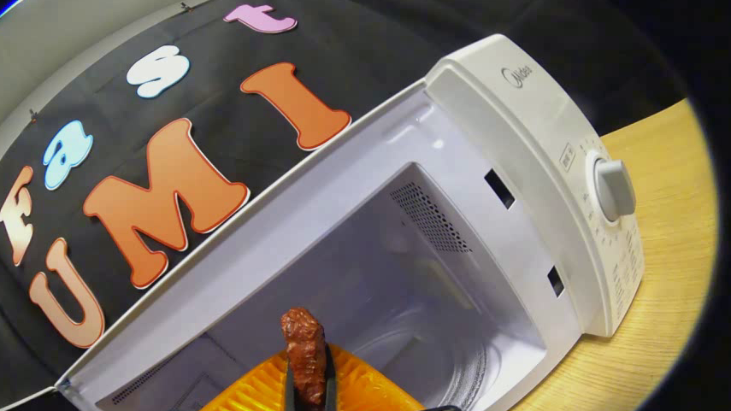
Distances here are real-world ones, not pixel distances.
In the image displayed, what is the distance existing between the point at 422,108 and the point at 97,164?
0.779 meters

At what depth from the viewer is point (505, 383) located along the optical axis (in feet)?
0.464

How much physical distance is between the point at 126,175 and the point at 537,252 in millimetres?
749

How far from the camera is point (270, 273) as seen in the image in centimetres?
10.0

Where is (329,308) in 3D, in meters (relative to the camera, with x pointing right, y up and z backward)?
(-0.044, -0.156, -0.343)

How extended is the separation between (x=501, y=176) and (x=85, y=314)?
2.832 feet

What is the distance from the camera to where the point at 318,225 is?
4.23 inches

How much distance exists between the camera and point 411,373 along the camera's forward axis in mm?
220

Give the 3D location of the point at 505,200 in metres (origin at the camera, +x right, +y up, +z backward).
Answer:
(0.077, 0.005, -0.134)

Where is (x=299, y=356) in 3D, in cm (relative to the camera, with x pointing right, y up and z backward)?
(-2.6, -7.5, -10.0)

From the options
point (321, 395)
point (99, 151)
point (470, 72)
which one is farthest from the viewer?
point (99, 151)

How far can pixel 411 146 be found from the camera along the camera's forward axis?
125 mm

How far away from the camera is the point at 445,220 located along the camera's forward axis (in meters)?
0.150

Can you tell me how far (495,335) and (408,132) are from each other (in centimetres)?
19.4

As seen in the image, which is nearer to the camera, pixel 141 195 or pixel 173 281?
pixel 173 281

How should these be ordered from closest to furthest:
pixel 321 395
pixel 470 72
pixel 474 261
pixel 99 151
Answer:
1. pixel 321 395
2. pixel 470 72
3. pixel 474 261
4. pixel 99 151

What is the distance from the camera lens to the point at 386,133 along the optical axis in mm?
123

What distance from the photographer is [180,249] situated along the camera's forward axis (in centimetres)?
47.8

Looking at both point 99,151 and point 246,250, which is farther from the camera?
point 99,151

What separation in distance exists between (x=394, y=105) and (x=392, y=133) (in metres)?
0.019

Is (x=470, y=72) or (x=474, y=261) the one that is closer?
(x=470, y=72)

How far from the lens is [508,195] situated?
0.444 ft

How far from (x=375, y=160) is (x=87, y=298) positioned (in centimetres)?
77.7
